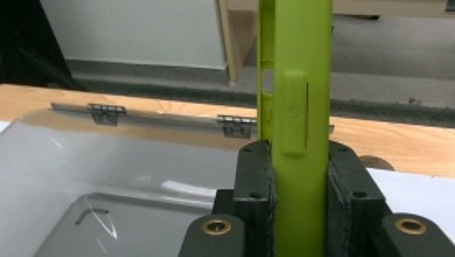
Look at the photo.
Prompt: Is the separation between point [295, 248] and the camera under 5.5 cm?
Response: no

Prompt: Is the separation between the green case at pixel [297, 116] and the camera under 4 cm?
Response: no

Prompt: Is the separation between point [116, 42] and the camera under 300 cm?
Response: yes

